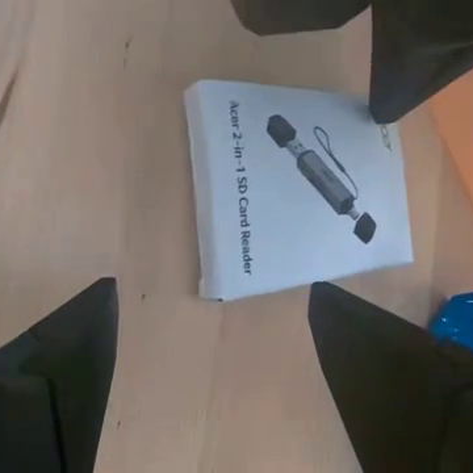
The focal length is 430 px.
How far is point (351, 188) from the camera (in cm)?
19.1
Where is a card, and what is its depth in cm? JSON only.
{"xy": [297, 184], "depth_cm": 17.6}
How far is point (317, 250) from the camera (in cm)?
18.0
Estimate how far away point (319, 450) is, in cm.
20.3
